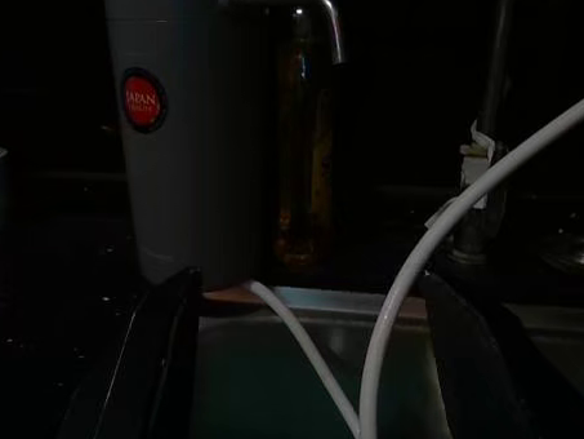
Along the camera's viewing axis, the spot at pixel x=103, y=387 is 0.07 metres out.
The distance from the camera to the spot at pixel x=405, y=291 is 0.32 metres.
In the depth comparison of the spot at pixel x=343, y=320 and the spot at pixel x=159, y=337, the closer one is the spot at pixel x=159, y=337.
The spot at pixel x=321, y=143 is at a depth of 0.44 metres.
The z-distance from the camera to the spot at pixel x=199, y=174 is 0.39 metres.
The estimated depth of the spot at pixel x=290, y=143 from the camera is 0.43 metres.
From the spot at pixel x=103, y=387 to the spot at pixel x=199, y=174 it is 0.33 metres.
